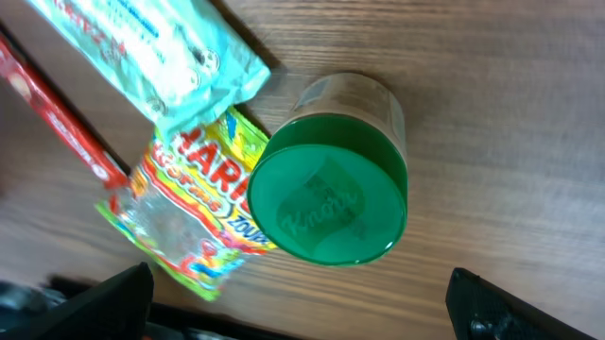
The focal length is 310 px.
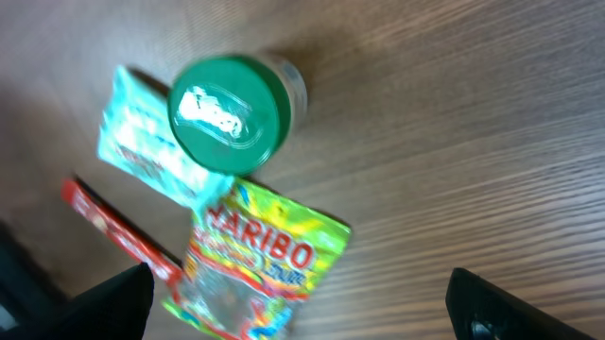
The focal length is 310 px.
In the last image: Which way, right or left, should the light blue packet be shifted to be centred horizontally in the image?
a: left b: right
b: right
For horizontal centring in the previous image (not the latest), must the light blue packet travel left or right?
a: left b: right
b: right
